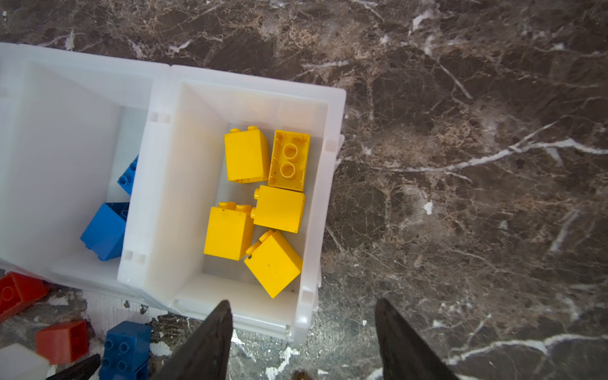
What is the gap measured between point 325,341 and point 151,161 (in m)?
0.207

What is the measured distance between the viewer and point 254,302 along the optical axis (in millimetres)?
181

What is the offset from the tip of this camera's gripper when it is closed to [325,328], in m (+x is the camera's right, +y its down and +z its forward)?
(0.023, 0.074, 0.112)

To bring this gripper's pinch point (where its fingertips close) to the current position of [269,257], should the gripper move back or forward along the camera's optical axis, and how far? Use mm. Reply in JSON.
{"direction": "forward", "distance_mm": 84}

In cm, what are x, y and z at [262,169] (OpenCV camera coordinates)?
(-3.4, -1.6, 18.1)

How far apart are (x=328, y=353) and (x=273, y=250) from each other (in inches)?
4.52

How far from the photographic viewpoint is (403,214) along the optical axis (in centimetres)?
20.4

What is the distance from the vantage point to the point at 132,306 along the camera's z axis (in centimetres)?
22.4

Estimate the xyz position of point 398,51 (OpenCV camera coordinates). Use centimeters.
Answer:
(9.5, -12.9, 21.2)

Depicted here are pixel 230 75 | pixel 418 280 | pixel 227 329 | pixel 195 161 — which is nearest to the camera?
pixel 227 329

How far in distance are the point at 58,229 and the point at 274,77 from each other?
0.781ft

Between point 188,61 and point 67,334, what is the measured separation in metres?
0.287

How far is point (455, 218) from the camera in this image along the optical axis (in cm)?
20.0

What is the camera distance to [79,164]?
198 mm

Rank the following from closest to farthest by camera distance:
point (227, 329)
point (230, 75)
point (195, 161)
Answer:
point (227, 329) < point (230, 75) < point (195, 161)

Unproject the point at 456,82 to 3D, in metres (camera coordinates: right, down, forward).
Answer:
(0.148, -0.097, 0.206)

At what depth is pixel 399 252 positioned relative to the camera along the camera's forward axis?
20.3 cm

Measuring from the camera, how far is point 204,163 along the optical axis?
0.608ft

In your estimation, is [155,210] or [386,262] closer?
[155,210]

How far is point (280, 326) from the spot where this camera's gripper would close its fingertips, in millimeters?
89

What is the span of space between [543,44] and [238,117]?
29.2 cm

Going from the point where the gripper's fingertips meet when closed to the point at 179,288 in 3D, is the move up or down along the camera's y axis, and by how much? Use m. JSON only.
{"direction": "down", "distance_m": 0.026}

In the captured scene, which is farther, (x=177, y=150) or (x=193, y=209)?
(x=193, y=209)

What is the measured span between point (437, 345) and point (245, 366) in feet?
0.605

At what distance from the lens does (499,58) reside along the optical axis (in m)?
0.203

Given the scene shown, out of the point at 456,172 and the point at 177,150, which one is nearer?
the point at 177,150

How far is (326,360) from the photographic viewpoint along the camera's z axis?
0.671 ft
